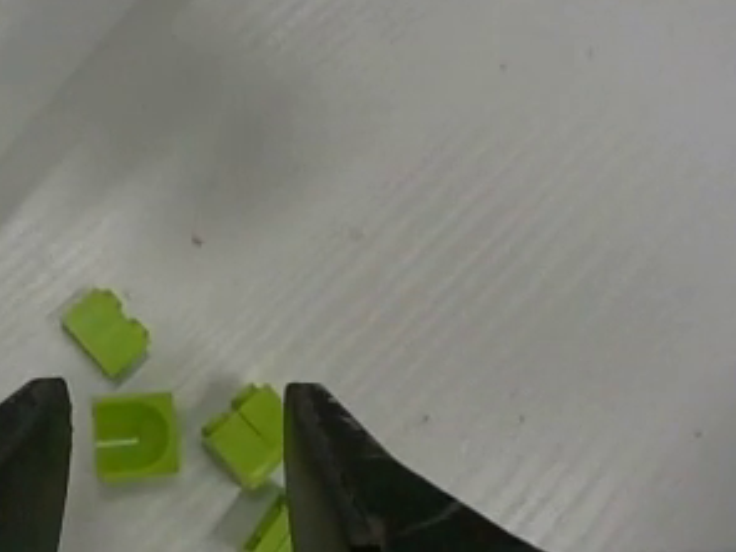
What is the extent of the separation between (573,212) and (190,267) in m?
0.09

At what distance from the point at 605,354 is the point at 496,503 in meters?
0.04

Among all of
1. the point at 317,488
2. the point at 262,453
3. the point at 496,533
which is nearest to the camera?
the point at 496,533

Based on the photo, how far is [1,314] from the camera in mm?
189

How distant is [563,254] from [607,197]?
0.056 ft

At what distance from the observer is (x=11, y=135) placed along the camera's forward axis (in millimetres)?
190

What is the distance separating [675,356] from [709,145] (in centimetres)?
5.0

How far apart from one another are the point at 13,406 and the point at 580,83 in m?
0.15

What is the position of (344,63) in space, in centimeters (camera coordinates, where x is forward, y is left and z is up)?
(21.6, 0.6, 4.7)

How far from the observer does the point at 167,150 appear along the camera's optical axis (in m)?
0.20

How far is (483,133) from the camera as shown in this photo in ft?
0.72

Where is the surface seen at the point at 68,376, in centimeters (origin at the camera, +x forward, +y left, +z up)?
(19.0, 6.0, -2.0)

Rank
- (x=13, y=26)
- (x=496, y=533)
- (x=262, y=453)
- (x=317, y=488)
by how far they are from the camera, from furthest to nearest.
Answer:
(x=262, y=453)
(x=13, y=26)
(x=317, y=488)
(x=496, y=533)

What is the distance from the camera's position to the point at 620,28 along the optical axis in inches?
9.19

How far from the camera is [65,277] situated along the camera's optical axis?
193 millimetres

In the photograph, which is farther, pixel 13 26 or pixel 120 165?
pixel 120 165

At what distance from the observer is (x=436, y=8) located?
0.22m

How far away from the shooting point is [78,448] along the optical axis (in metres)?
0.19

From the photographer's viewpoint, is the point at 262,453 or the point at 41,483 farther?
the point at 262,453

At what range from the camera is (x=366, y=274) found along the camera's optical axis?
208 mm

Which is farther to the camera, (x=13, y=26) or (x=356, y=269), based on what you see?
(x=356, y=269)

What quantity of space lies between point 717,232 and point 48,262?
5.78 inches

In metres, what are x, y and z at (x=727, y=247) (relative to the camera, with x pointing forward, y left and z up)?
(0.229, -0.079, 0.006)
